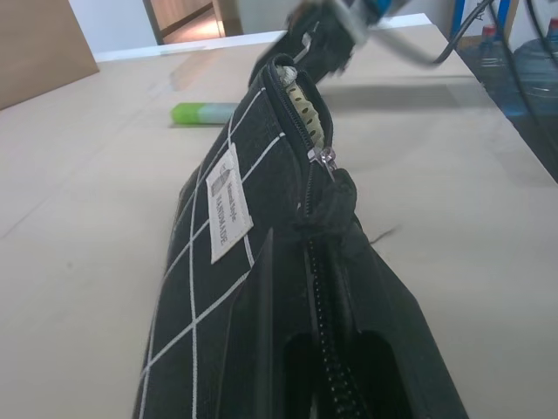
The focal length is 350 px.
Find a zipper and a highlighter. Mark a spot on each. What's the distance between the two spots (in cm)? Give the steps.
Zipper: pixel (324, 262), depth ≈ 6.9 cm
Highlighter: pixel (206, 112), depth ≈ 35.7 cm
Offset in the image plane ≈ 14.0 cm
Depth offset = 35.7 - 6.9 = 28.8 cm
Total distance = sqrt(offset in the image plane^2 + depth offset^2) = sqrt(14.0^2 + 28.8^2) = 32.0 cm
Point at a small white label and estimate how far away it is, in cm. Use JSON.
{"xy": [229, 202], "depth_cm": 14.5}
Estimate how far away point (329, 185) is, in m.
0.090
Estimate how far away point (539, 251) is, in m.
0.175
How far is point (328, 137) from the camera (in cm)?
12.8
